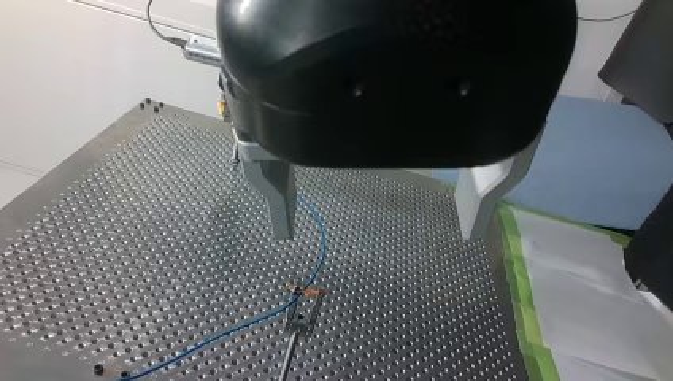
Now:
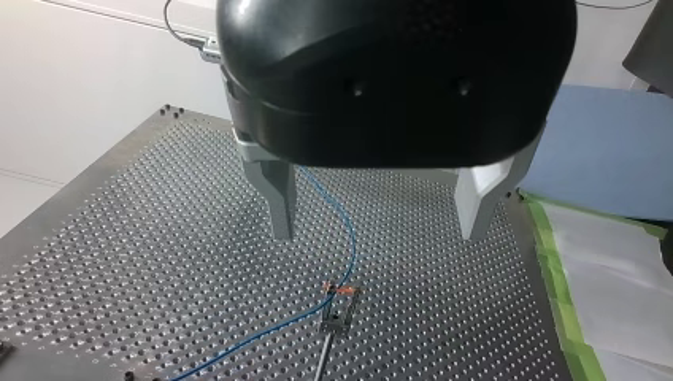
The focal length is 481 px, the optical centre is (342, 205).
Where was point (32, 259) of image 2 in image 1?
[5, 251]
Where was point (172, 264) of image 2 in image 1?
[145, 259]
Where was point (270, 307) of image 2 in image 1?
[241, 304]
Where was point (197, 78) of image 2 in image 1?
[180, 71]
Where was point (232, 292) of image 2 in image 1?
[204, 289]
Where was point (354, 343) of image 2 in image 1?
[321, 341]
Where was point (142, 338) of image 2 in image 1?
[112, 332]
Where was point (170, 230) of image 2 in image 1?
[145, 226]
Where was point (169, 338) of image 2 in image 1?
[139, 333]
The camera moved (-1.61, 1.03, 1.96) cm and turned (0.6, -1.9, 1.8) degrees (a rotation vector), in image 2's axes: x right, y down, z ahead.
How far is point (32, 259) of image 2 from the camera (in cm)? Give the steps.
In image 1: (5, 251)
Lens distortion: small
With the camera's turn undone = (5, 251) rotated by (-0.6, 1.9, -1.8) degrees = (30, 265)
Disparity in y = 265 - 259 = 6 px, too small to triangulate
Depth: about 62.8 cm
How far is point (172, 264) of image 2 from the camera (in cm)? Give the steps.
In image 1: (145, 259)
Lens distortion: small
With the camera's turn undone = (145, 259) rotated by (-0.6, 1.9, -1.8) degrees = (165, 269)
Disparity in x = 165 - 172 = -7 px, too small to triangulate
Depth: about 67.2 cm
